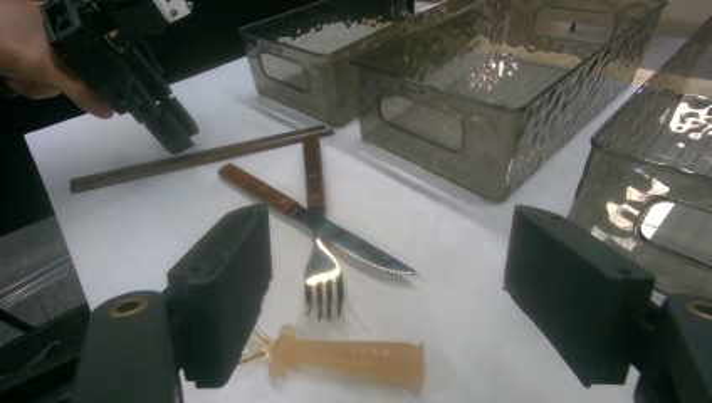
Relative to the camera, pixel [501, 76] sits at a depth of 0.42m.
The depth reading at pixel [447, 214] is 0.27m.
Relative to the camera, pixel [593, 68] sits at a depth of 0.27m.
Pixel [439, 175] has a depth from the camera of 0.29m.
